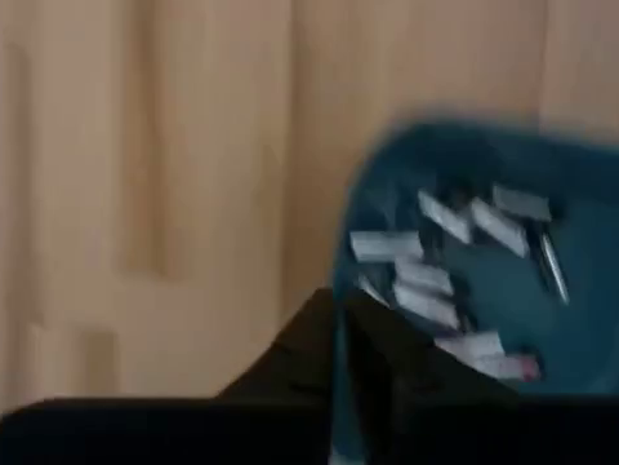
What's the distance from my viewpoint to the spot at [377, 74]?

231 mm

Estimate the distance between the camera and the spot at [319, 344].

74 mm

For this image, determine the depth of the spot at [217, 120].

228 mm

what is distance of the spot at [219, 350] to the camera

240 mm

